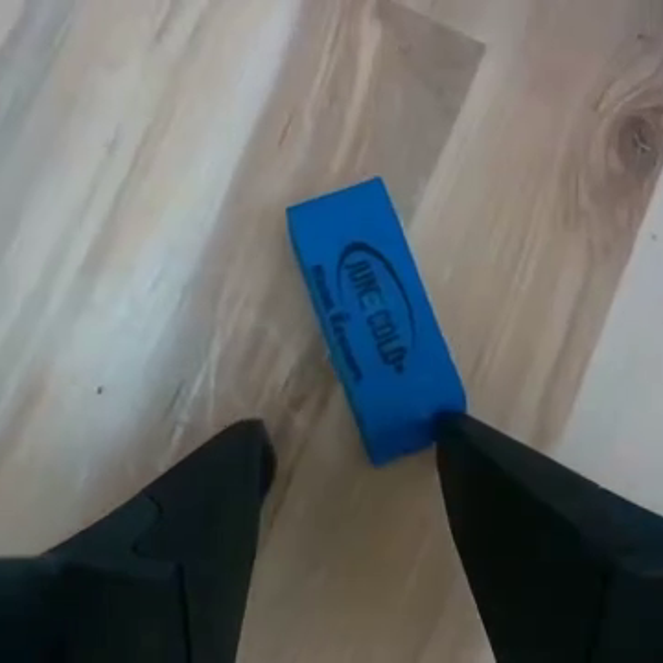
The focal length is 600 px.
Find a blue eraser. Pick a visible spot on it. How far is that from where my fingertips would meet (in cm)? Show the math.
Where the fingertips would meet: pixel (346, 442), depth ≈ 11.0 cm
Blue eraser: pixel (385, 341), depth ≈ 10.5 cm
Forward = object depth - fingertip depth = 10.5 - 11.0 = -0.5 cm
Right of the fingertips ≈ 0.7 cm
Down from the fingertips ≈ -1.8 cm
Distance = √(forward² + right² + down²) = √((-0.5)² + 0.7² + (-1.8)²) = 2.0 cm
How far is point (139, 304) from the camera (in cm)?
11.0
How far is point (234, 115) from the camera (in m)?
0.116
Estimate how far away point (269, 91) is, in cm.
11.7
